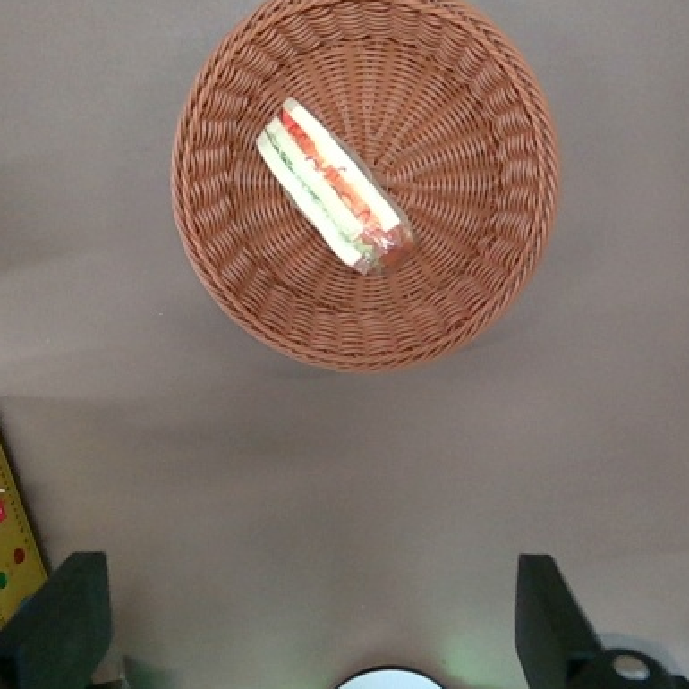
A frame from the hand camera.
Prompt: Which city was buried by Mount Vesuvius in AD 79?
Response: Pompeii was buried when Mount Vesuvius erupted in AD 79.

Prompt: Left/right offset of the round reddish-brown basket at (455, 260) with respect to the end effector? Roughly is fine. Reply in plain English.
Response: 86 mm right to line up with the round reddish-brown basket at (455, 260).

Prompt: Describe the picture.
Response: A wrapped sandwich lies in a round reddish-brown wicker basket on a grey surface, with dark gripper fingers at the bottom and part of a yellow object at the left edge.

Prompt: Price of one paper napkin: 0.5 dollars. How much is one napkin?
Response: One paper napkin costs 0.5 dollars.

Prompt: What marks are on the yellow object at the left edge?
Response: Dots

Prompt: How far should the end effector advance along its axis to be level with the round reddish-brown basket at (455, 260)? Roughly is fine. Reply in plain English.
Response: About 435 mm.

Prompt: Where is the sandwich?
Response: In the basket

Prompt: Along the viewing direction, how far away is the sandwich at (330, 183)? Roughly is fine. Reply in plain English.
Response: 486 mm from the camera.

